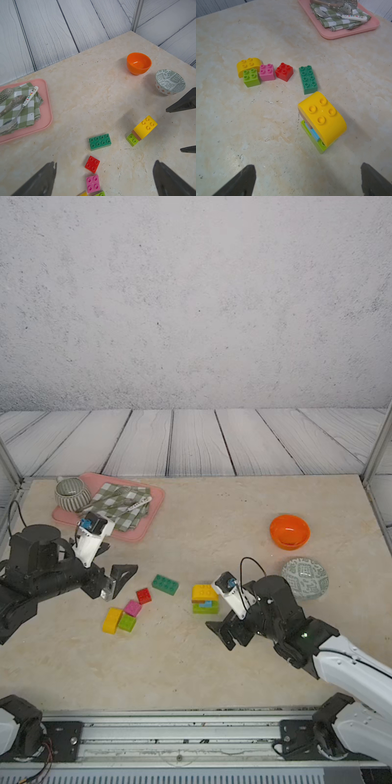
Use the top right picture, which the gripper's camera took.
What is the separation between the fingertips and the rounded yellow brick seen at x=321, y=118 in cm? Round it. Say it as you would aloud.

five centimetres

